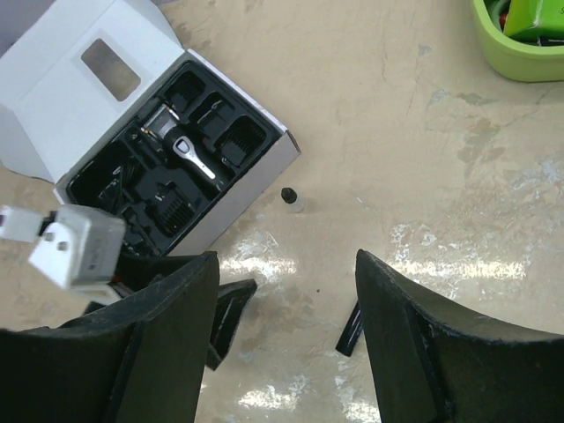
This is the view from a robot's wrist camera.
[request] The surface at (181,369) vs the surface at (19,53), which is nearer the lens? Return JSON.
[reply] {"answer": "surface at (181,369)"}
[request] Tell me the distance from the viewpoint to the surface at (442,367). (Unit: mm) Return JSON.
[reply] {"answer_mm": 65}
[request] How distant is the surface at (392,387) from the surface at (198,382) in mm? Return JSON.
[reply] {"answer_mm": 63}
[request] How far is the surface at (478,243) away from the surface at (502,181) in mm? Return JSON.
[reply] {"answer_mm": 75}
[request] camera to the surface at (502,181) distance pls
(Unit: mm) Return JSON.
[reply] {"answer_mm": 373}
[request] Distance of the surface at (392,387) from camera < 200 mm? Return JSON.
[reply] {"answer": true}
